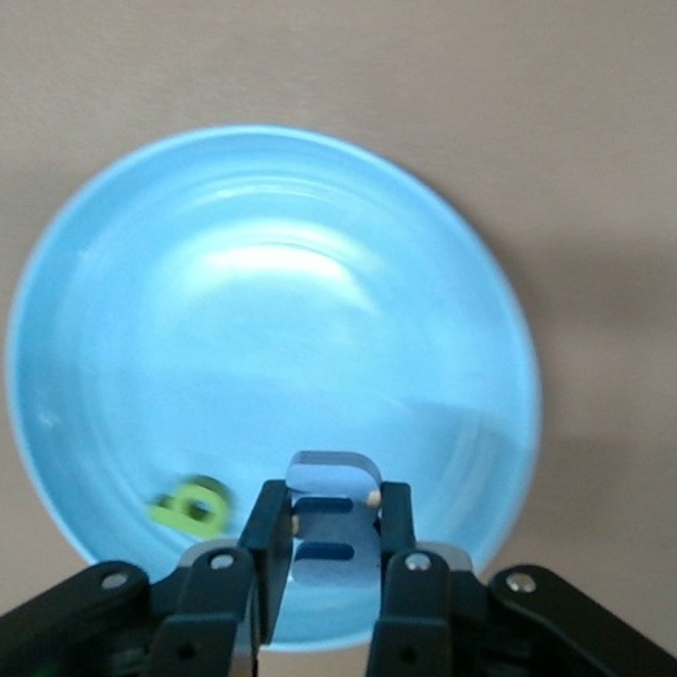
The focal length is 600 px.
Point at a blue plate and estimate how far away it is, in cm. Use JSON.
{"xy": [251, 296], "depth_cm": 23.3}
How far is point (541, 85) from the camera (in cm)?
21.1
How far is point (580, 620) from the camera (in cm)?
9.9
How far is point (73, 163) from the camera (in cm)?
24.0
